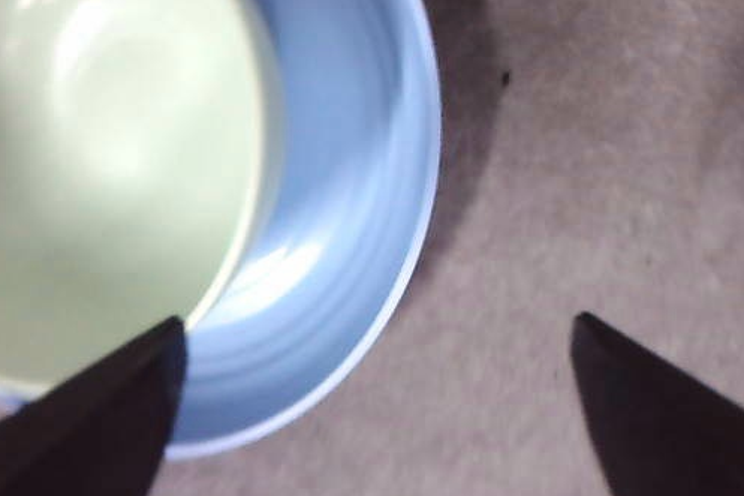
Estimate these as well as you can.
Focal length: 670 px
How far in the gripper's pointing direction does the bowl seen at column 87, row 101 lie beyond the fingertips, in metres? Looks like 0.11 metres.
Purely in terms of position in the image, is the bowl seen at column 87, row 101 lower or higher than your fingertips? The bowl seen at column 87, row 101 is higher in the image.
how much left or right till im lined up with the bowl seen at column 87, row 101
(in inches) Looks like 4 inches left.
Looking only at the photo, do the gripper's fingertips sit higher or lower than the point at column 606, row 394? The gripper's fingertips are higher in the photo.
